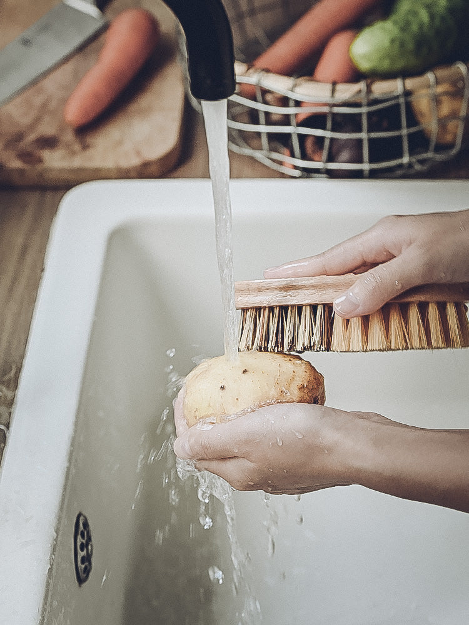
The camera is separated from the carrot located at (114,65) by 35 in.
A string stretched from the metal drain cover located at (82,549) to the potato located at (249,385) would measure 6 in.
In this photo, of the potato located at (249,385) and the spot at pixel (98,77), the one closer to the camera is the potato located at (249,385).
From where the picture was taken, the spot at pixel (436,247) is about 26 in away.
From the lens, the metal drain cover located at (82,549) is about 24 in away.
Measured point to point, the spot at pixel (436,247) and the carrot located at (114,65) are 16 in apart.
